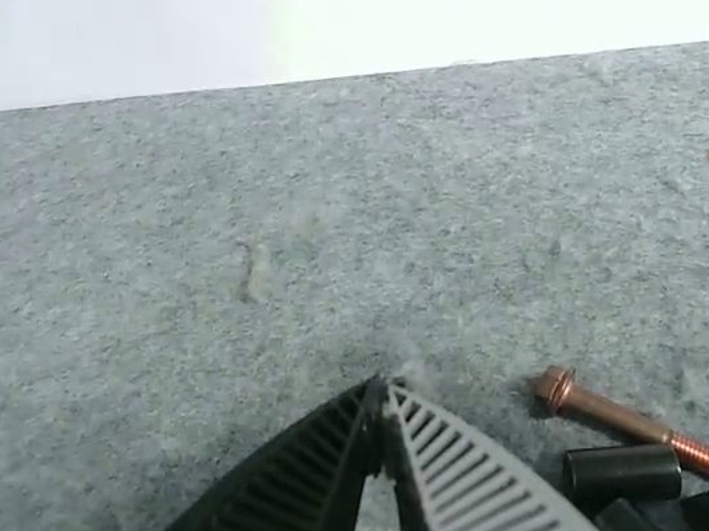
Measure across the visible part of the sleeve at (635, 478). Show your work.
Real size ≈ 3.5 cm
Edges: (564, 485), (681, 475)
Size in the image = √((681 − 564)² + (485 − 475)²) = 117 px
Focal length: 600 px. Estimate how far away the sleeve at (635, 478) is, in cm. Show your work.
Depth = focal length × real size / size in the image = 600 × 3.5 / 117 = 17.9 cm
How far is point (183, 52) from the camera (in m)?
0.411
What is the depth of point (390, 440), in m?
0.112
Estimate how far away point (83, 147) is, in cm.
38.9
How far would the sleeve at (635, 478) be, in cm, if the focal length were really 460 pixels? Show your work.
Depth = focal length × real size / size in the image = 460 × 3.5 / 117 = 13.8 cm
